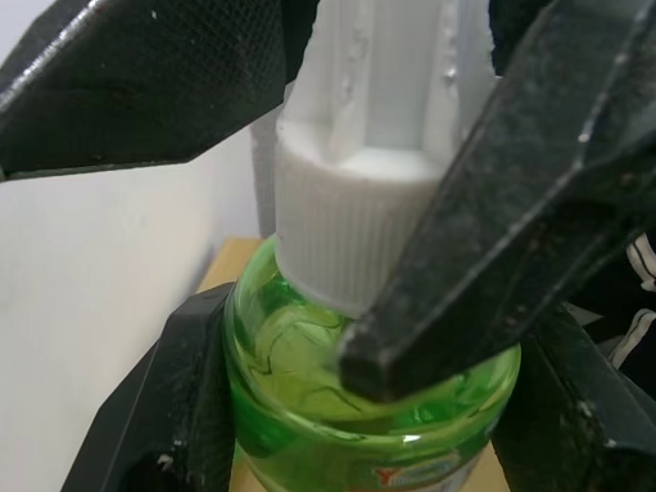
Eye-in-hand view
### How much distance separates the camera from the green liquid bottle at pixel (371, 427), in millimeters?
I'd estimate 61 mm.

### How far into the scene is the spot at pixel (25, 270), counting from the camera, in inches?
About 10.4 in.

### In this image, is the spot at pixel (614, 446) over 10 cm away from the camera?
Nope.

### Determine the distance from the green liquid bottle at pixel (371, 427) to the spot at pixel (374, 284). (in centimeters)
The distance is about 1.8 cm.

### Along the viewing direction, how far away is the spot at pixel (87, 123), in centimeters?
It's about 5.5 cm away.

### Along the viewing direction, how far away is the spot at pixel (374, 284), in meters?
Roughly 0.055 m.

